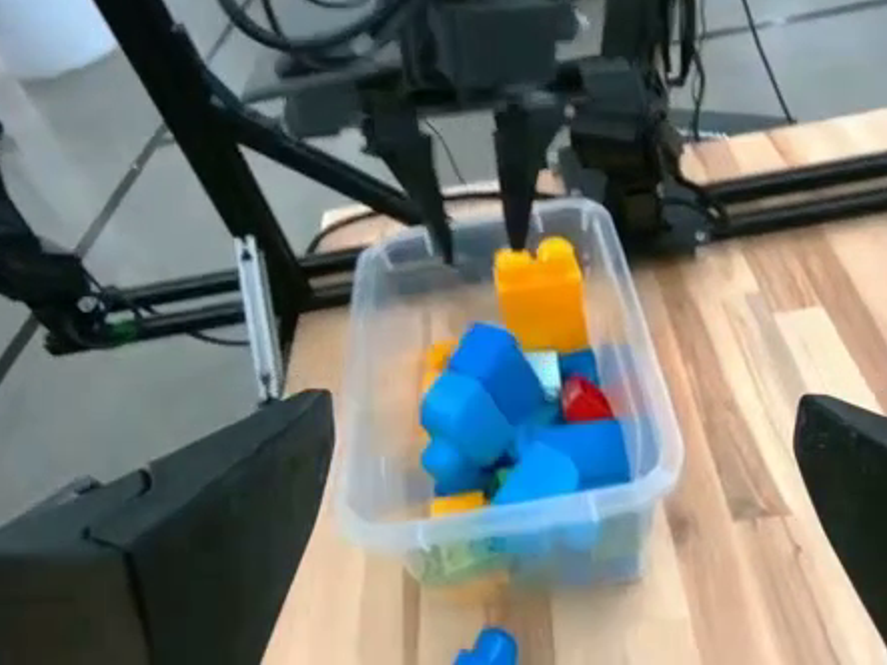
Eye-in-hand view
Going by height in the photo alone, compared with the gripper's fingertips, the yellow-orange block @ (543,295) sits higher.
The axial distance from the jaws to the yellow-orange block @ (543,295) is 369 millimetres.
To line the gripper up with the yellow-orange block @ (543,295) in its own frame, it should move 16 millimetres to the right and 108 millimetres down.
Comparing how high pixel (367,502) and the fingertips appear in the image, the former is lower.
